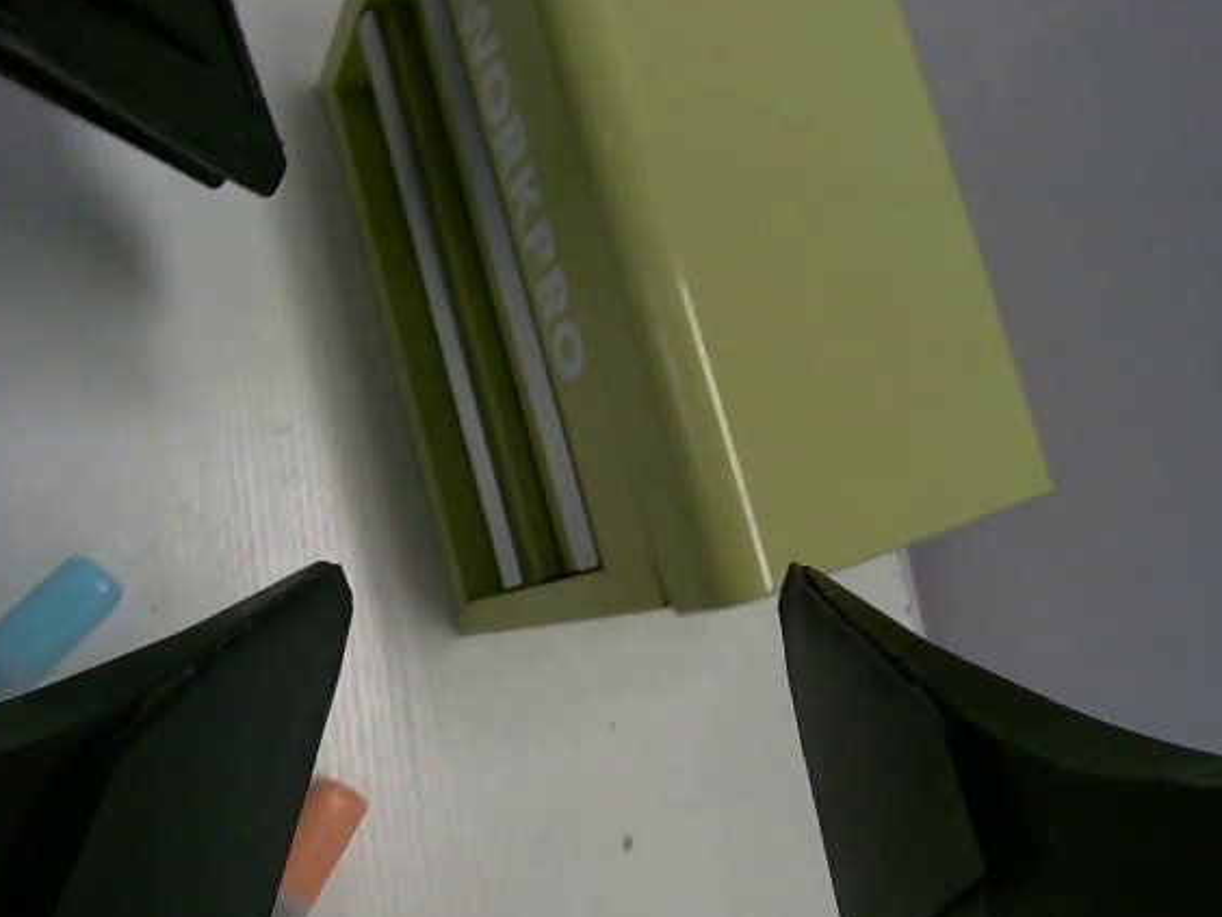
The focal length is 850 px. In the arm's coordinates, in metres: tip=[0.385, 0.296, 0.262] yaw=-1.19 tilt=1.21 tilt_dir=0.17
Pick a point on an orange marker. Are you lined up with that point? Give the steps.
Orange marker: pixel (334, 809)
Going straight down, the gripper lands at: (300, 662)
Offset right in the picture ≈ 0.016 m
Offset up in the picture ≈ -0.058 m
Picture right, in the arm's axes = (cos(yaw), sin(yaw)) = (cos(-1.19), sin(-1.19)) = (0.372, -0.928)
Picture up, in the arm's axes = (-sin(yaw), cos(yaw)) = (0.928, 0.372)
Move = offset right * picture right + offset up * picture up = 0.016 * (0.372, -0.928) + (-0.058) * (0.928, 0.372) = (-0.048, -0.036) m
New position = tip + move = (0.385, 0.296) + (-0.048, -0.036) = (0.337, 0.260) m
Length of the move = sqrt((-0.048)^2 + (-0.036)^2) = 0.060 m
Lined up (within 0.02 m)? 0.060 >= 0.02, so no
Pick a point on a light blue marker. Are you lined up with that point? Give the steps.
Light blue marker: pixel (27, 642)
Going straight down, the gripper lands at: (300, 662)
Offset right in the picture ≈ -0.097 m
Offset up in the picture ≈ 0.001 m
Picture right, in the arm's axes = (cos(yaw), sin(yaw)) = (cos(-1.19), sin(-1.19)) = (0.372, -0.928)
Picture up, in the arm's axes = (-sin(yaw), cos(yaw)) = (0.928, 0.372)
Move = offset right * picture right + offset up * picture up = -0.097 * (0.372, -0.928) + 0.001 * (0.928, 0.372) = (-0.035, 0.090) m
New position = tip + move = (0.385, 0.296) + (-0.035, 0.090) = (0.350, 0.386) m
Length of the move = sqrt((-0.035)^2 + 0.090^2) = 0.097 m
Lined up (within 0.02 m)? 0.097 >= 0.02, so no
